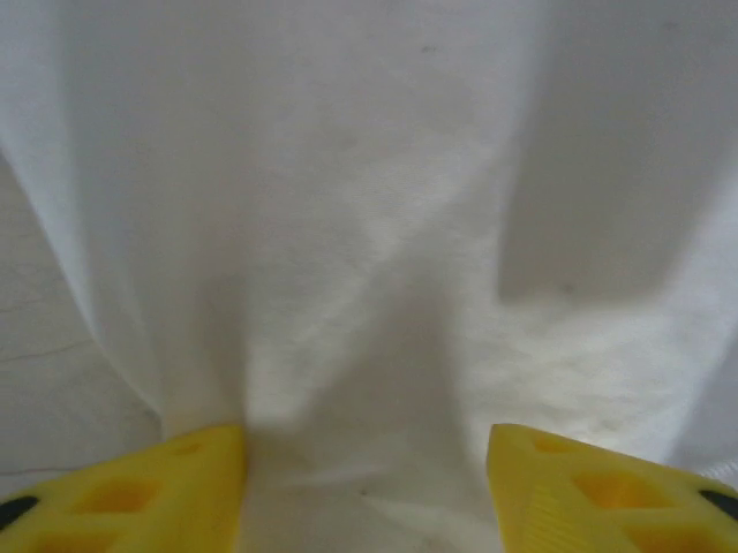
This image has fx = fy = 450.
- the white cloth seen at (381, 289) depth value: 103 millimetres
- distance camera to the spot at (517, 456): 79 millimetres
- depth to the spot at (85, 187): 90 millimetres
